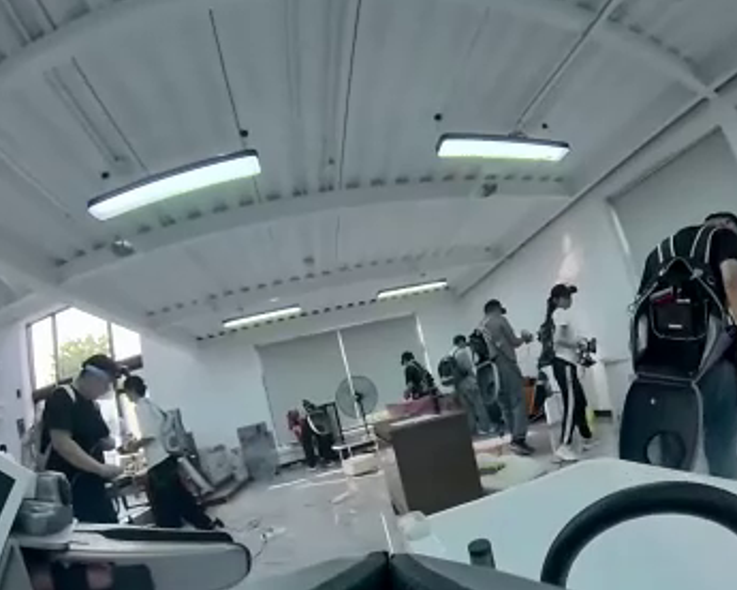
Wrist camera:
If you measured from the camera, would pixel (428, 172) or pixel (443, 422) be closer?
=> pixel (443, 422)
Which is closer to where the photo was taken from, pixel (107, 296) or pixel (661, 229)?
=> pixel (661, 229)
Depth-wise, which is further back, pixel (184, 298) or pixel (616, 223)?
=> pixel (184, 298)
Camera-to-pixel (383, 174) range?
=> roughly 4.28 m
